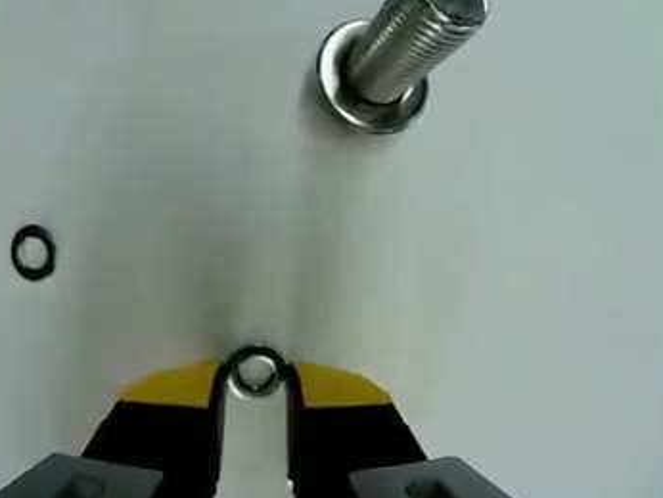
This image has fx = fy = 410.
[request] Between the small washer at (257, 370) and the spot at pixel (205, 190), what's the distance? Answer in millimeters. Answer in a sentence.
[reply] The distance from the small washer at (257, 370) to the spot at pixel (205, 190) is 61 mm.
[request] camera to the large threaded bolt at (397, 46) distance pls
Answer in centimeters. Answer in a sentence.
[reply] The large threaded bolt at (397, 46) is at a depth of 8.4 cm.
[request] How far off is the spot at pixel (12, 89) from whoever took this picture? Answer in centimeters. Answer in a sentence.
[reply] From where the picture was taken, the spot at pixel (12, 89) is about 10.2 cm away.
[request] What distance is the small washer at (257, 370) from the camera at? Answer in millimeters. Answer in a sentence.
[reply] The range from the camera to the small washer at (257, 370) is 127 mm.
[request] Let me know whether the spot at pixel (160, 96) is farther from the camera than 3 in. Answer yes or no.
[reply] Yes.
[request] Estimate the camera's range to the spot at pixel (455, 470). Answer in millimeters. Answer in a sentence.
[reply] The spot at pixel (455, 470) is at a depth of 63 mm.
